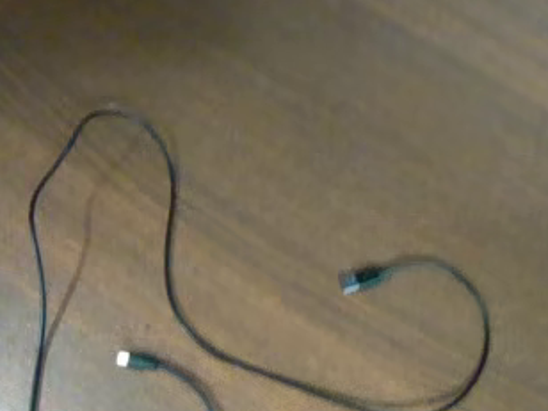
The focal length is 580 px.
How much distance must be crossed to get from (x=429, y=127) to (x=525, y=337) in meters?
0.195

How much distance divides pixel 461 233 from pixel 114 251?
270 millimetres

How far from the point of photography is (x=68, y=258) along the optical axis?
0.462m

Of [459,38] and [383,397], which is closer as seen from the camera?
[383,397]

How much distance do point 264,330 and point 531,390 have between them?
203 mm

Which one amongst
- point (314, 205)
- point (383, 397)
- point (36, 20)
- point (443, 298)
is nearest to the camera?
point (383, 397)

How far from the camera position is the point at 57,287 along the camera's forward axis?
45.3 centimetres

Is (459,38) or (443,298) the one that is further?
(459,38)

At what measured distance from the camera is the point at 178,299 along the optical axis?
1.453 ft

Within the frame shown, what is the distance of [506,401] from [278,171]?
252 mm

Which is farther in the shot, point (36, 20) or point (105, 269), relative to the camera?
point (36, 20)

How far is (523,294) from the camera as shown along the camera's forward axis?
0.425 metres

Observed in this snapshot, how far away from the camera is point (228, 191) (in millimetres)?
477

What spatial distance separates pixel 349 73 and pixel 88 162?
0.231 meters

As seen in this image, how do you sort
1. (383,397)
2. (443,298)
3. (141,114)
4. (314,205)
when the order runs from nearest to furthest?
1. (383,397)
2. (443,298)
3. (314,205)
4. (141,114)

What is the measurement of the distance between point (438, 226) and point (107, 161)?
27.2 cm

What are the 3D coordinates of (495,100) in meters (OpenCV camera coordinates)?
(0.198, -0.095, 0.500)

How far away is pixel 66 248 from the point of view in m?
0.466

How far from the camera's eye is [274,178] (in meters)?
0.480

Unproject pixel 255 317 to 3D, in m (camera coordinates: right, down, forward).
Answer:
(-0.013, 0.084, 0.433)

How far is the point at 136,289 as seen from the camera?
0.449 metres

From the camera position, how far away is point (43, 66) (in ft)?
1.761

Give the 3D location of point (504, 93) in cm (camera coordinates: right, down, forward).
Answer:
(20.8, -10.2, 50.3)
